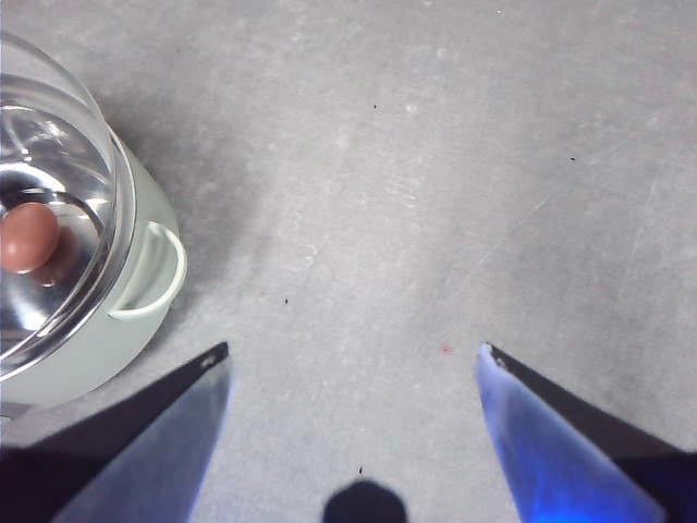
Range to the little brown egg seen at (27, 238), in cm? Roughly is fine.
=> 38
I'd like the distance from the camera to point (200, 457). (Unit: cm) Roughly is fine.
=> 10
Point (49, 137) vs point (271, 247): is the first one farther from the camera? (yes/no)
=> no
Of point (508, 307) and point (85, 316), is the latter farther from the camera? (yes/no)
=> no
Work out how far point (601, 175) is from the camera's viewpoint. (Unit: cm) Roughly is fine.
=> 53
